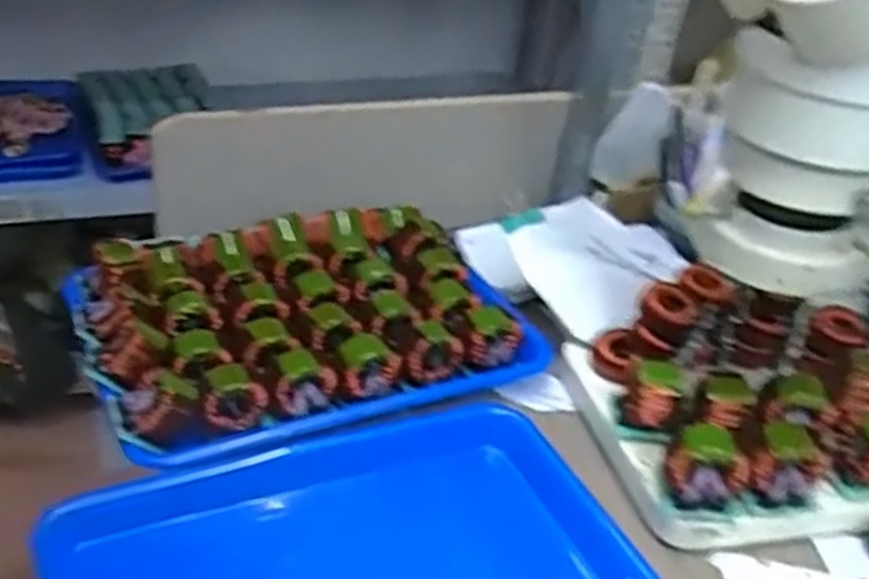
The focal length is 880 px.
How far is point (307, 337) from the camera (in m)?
0.67
